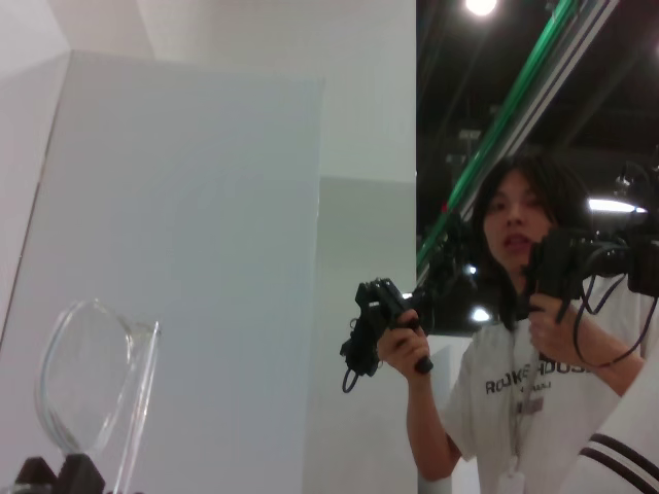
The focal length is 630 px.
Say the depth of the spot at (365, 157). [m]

The depth is 2.2 m.

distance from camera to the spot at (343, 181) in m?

The spot at (343, 181) sits about 2.2 m away.

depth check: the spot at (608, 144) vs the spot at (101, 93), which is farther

My answer is the spot at (608, 144).

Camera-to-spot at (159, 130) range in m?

The spot at (159, 130) sits about 0.9 m away.

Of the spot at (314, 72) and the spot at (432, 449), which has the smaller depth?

It looks like the spot at (432, 449) is nearer.

